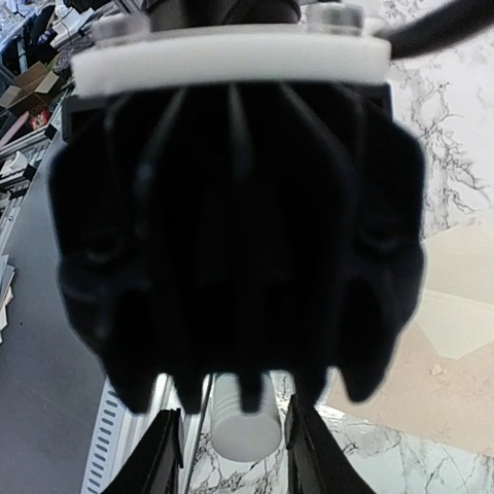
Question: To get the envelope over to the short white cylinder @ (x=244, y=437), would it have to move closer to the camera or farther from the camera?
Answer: closer

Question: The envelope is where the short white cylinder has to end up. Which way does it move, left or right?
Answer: right

